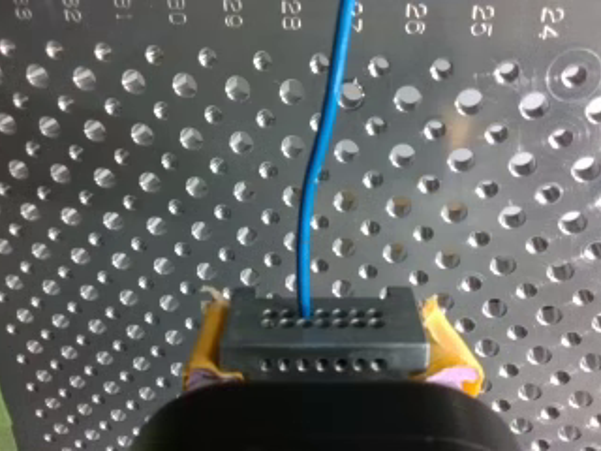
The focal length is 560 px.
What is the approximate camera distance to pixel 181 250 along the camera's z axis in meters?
0.245

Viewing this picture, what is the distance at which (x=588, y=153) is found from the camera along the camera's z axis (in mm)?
184

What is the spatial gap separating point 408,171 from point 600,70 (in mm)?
66

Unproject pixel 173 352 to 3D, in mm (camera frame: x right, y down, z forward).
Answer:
(-61, 61, 273)

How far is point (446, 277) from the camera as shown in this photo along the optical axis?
0.715 ft

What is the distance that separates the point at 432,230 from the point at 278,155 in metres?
0.064

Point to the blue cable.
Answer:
(310,205)

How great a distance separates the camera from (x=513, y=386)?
235mm

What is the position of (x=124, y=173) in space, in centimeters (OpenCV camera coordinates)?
(-7.1, -2.1, 23.1)

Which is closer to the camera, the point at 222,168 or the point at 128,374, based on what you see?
the point at 222,168

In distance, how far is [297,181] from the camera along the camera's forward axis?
0.702ft

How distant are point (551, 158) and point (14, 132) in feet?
0.676

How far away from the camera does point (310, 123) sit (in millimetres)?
202

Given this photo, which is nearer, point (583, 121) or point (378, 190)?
point (583, 121)

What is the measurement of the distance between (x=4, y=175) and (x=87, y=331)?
0.084 metres

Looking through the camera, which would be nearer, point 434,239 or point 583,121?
point 583,121

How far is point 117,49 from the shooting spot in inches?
8.15

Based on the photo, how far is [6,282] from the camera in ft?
0.912
